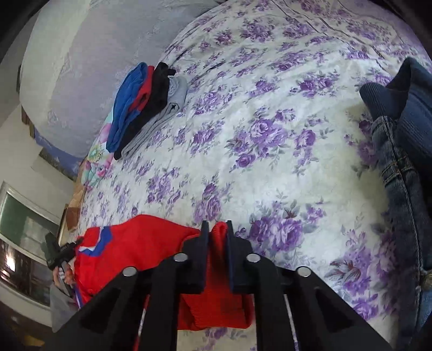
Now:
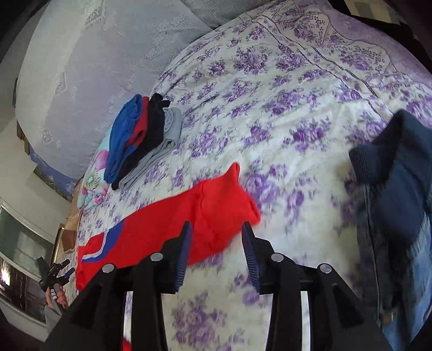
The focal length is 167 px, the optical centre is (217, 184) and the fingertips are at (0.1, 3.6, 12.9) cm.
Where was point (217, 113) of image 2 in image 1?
[222, 75]
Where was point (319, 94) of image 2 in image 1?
[326, 53]
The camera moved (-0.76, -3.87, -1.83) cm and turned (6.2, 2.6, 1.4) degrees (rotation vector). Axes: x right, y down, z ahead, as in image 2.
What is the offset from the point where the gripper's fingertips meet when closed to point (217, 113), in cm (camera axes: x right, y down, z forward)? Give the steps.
Match in image 1: (222, 75)
Lens distortion: too large to triangulate
Depth by eye ≈ 32.2 cm
Right of the camera ≈ 0.0 cm
Down from the camera ≈ -14.5 cm
From the fingertips = (right, down, depth) - fingertips = (0.0, -14.5, 32.2) - (0.1, 3.6, 12.9) = (-0.1, -18.1, 19.3) cm
Between the fingers? no
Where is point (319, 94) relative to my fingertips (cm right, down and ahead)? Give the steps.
Match in image 1: (326, 53)
Lens distortion: too large to triangulate
Depth by eye ≈ 18.1 cm
Right of the camera ≈ 14.8 cm
Down from the camera ≈ -12.9 cm
From the fingertips = (right, down, depth) - fingertips = (14.8, -12.9, 18.1) - (0.1, 3.6, 12.9) = (14.7, -16.5, 5.2) cm
Between the fingers? no
